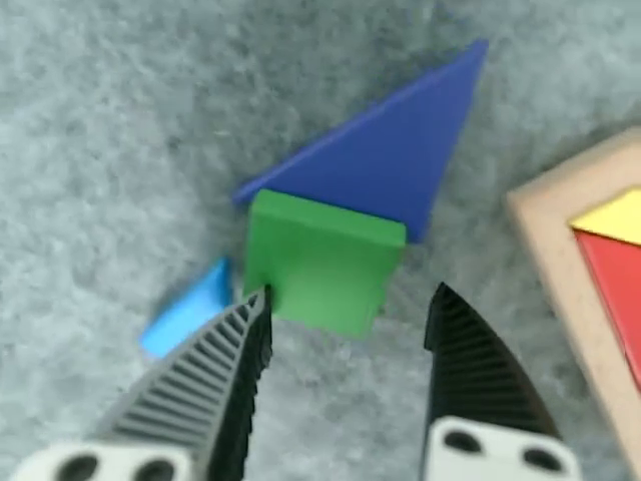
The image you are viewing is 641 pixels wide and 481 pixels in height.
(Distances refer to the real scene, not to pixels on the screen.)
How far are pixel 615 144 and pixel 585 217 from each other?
0.059 feet

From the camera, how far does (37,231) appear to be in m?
0.12

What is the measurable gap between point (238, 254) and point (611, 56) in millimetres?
99

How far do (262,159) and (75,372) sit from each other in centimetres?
8.5

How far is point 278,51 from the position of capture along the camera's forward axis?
0.10 meters

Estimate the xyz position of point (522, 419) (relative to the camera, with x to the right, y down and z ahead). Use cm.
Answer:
(3.7, 3.2, 8.0)

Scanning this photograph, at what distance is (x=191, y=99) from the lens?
0.353 ft

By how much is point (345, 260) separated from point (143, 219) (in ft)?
0.17

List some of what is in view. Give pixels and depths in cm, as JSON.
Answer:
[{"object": "green square", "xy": [321, 260], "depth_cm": 11.2}, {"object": "dark blue triangle", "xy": [386, 151], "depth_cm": 10.5}]

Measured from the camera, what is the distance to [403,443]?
142mm

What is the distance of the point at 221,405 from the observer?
8.3 centimetres

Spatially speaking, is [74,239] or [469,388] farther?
[74,239]

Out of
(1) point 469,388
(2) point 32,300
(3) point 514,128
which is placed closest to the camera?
(1) point 469,388

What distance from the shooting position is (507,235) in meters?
0.12

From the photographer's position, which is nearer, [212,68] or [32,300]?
[212,68]

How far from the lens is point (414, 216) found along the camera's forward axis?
0.367ft

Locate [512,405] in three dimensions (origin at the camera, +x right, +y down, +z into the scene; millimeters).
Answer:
(37, 31, 83)

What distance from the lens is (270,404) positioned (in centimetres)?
13.8
